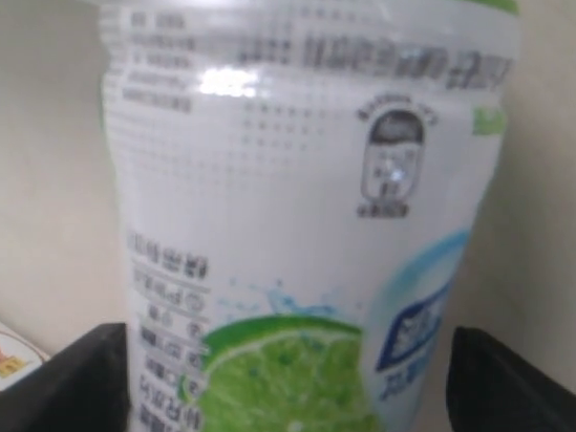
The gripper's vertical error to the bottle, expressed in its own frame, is 4 cm up.
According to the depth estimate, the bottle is 7 cm from the camera.
